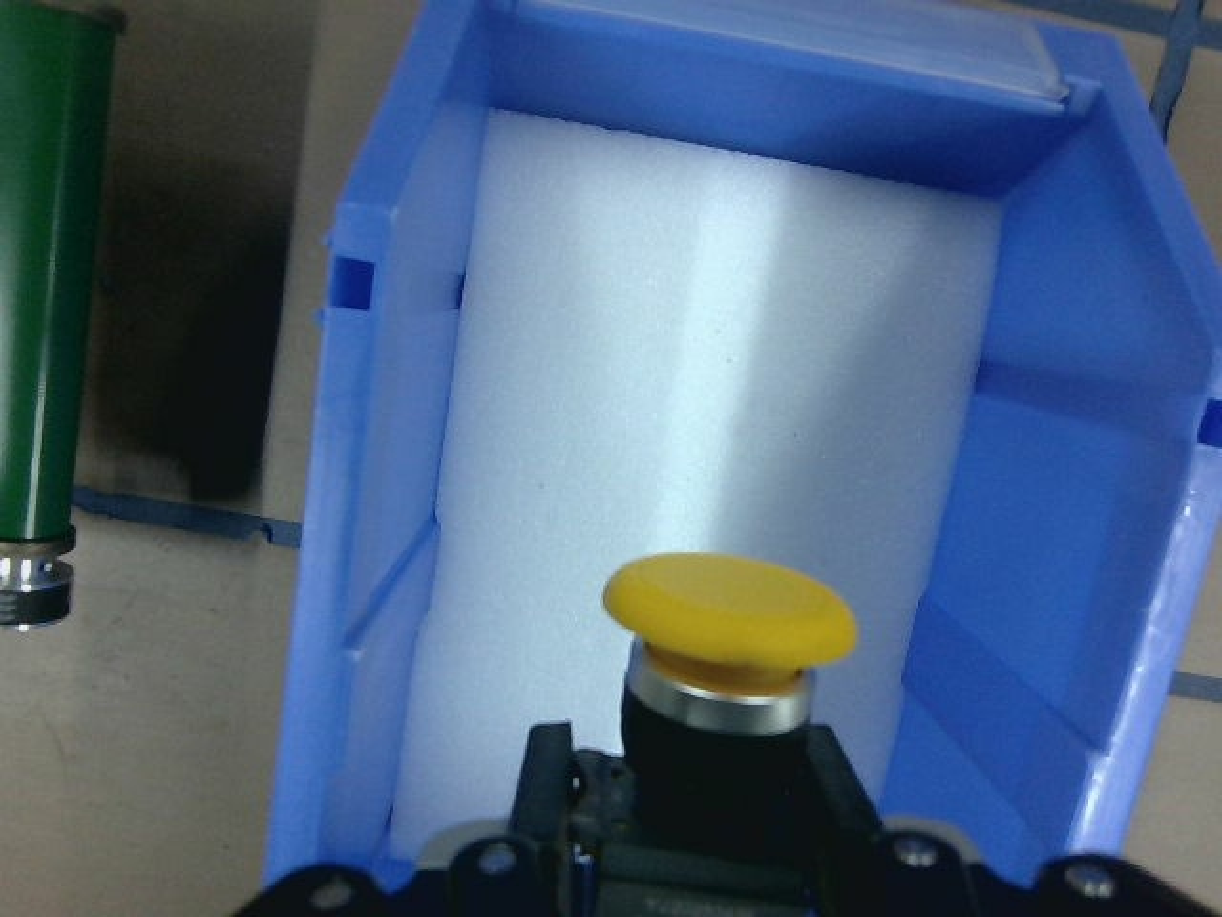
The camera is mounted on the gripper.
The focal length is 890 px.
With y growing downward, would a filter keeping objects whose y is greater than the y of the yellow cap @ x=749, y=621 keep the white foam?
no
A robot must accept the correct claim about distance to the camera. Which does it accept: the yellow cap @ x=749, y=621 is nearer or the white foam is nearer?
the yellow cap is nearer
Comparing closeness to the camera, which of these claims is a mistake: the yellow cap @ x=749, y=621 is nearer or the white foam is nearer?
the white foam is nearer
